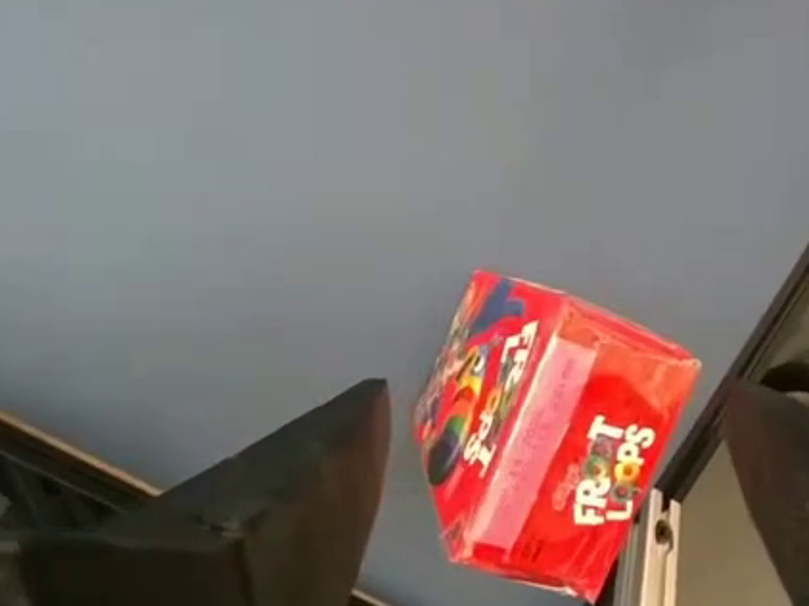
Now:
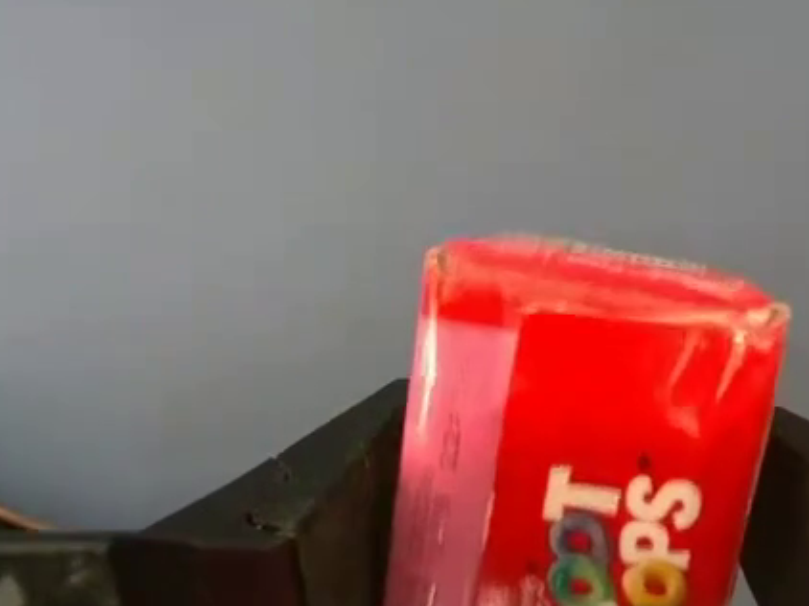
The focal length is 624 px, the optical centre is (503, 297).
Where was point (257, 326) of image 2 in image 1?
[249, 282]
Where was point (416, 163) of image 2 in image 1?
[398, 186]
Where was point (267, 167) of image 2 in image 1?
[283, 164]
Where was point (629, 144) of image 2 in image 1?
[546, 206]
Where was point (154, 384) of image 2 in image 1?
[149, 313]
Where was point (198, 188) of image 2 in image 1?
[223, 167]
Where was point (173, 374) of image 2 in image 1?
[168, 308]
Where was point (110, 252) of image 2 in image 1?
[134, 201]
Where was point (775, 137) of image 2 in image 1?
[637, 221]
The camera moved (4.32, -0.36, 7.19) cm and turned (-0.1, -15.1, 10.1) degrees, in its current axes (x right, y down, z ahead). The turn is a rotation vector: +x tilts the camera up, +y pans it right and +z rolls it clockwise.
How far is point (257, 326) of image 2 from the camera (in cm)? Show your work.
Same point in image 1: (249, 282)
Lens distortion: small
Corrected for the turn = (249, 282) rotated by (0.1, 15.1, -10.1) degrees = (426, 310)
Parallax in x = 426 - 257 = 169 px
Pixels from centre = 426 - 503 = -77 px
Depth = (focal length × move right - pixels from centre × move ahead) / parallax = (624 × 4.32 - (-77) × 7.19) / 169 = (2695.68 - (-553.63)) / 169 = 3249.31 / 169 = 19.2 cm
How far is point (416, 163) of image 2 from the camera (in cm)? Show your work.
Same point in image 1: (398, 186)
Lens distortion: small
Corrected for the turn = (398, 186) rotated by (0.1, 15.1, -10.1) degrees = (545, 192)
Parallax in x = 545 - 416 = 129 px
Pixels from centre = 545 - 503 = 42 px
Depth = (focal length × move right - pixels from centre × move ahead) / parallax = (624 × 4.32 - 42 × 7.19) / 129 = (2695.68 - 301.98) / 129 = 2393.7 / 129 = 18.6 cm
